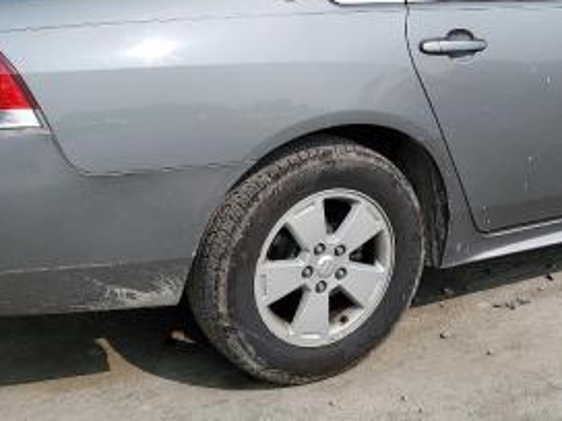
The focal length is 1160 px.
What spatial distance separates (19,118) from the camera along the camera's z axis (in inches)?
117

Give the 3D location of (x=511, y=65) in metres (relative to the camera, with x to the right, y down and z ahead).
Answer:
(0.73, -0.46, 3.64)

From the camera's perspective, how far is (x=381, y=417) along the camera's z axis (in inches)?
135

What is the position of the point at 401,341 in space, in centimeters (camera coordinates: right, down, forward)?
(40, 44, 390)

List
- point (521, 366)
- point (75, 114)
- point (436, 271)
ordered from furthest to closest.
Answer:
point (436, 271) → point (521, 366) → point (75, 114)

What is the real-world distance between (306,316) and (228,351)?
9.8 inches

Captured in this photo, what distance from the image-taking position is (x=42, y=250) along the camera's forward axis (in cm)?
311

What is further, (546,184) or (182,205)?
(546,184)

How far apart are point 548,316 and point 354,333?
2.88 feet

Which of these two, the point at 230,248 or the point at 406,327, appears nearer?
the point at 230,248

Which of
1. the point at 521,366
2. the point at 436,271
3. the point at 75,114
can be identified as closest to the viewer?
the point at 75,114

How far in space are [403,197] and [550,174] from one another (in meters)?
0.62

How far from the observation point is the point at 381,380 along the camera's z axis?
364 cm

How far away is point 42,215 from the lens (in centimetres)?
306

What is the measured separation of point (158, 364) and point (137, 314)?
0.38 metres

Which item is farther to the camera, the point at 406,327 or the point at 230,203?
the point at 406,327

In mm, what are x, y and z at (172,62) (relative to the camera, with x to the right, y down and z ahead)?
(-287, -392, 3100)

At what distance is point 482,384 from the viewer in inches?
142

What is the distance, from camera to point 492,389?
359 cm

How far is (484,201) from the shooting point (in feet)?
12.3

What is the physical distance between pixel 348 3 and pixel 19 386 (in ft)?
4.92

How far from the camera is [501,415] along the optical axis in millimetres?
3443

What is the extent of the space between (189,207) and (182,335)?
2.68ft
